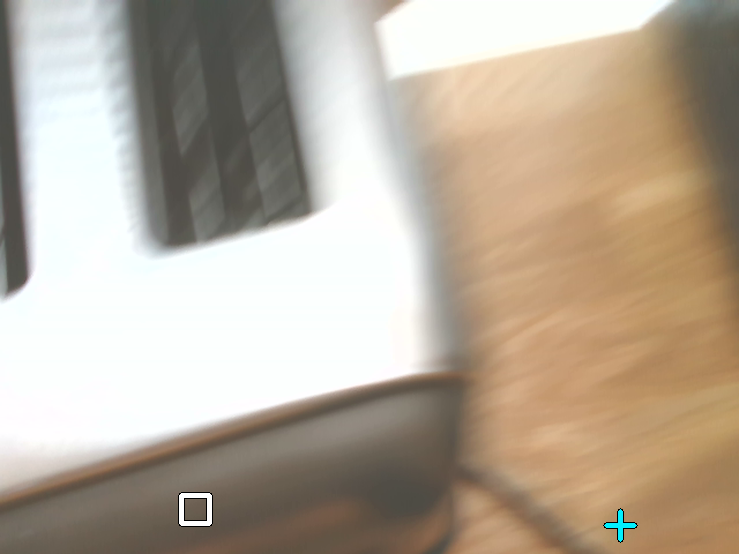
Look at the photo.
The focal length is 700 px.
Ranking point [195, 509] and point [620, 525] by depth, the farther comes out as point [620, 525].
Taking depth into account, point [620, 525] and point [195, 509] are twenty-one centimetres apart.
